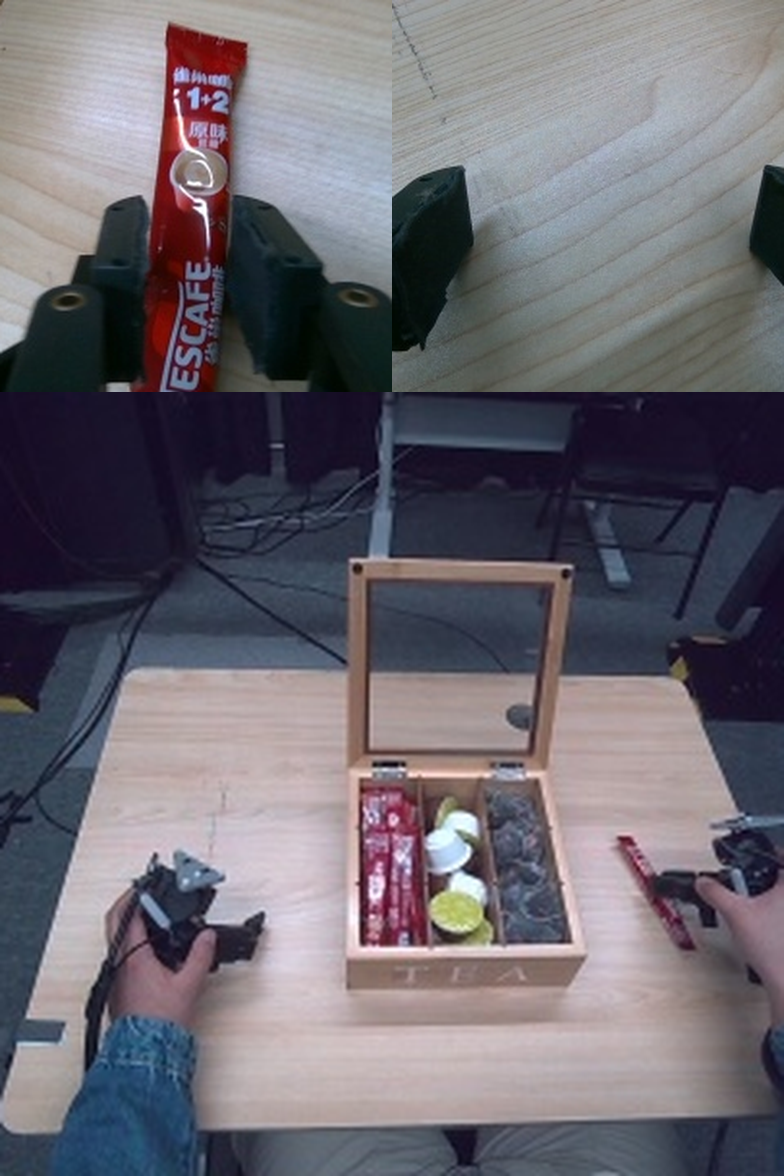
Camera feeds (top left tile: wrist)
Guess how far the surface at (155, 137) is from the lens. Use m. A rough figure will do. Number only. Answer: 0.14
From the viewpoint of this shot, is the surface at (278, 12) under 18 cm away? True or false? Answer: True.
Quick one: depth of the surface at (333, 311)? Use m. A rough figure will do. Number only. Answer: 0.07
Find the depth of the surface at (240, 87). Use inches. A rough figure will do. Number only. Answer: 5
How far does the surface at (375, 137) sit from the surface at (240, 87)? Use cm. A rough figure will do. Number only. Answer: 4
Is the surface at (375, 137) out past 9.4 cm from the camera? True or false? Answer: True.
